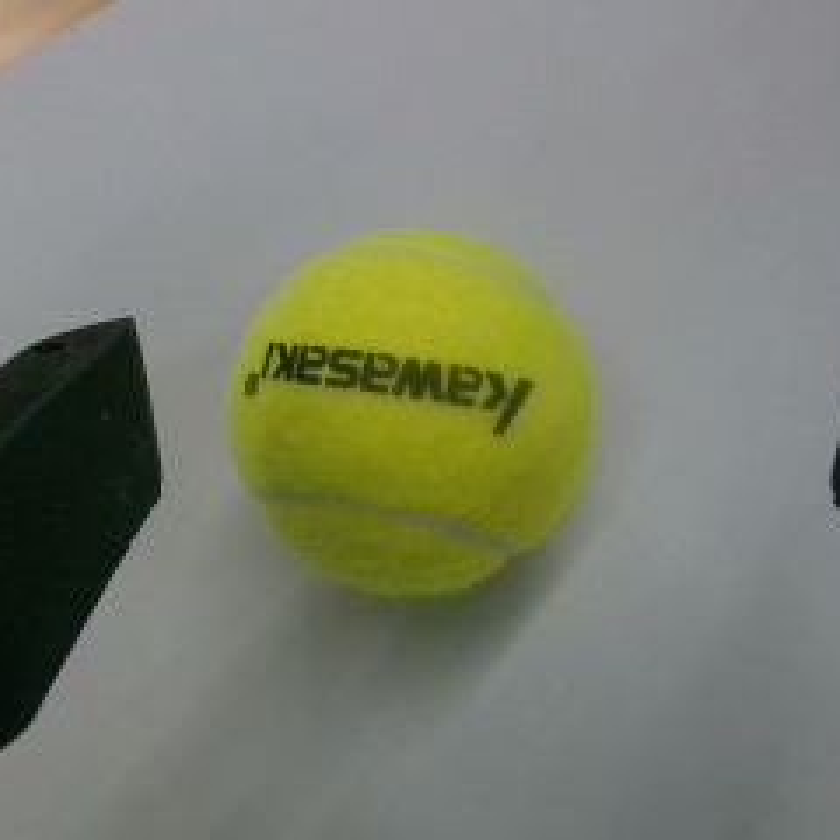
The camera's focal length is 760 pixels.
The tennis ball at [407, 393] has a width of 5.9 cm.
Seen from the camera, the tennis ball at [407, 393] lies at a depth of 11.1 cm.
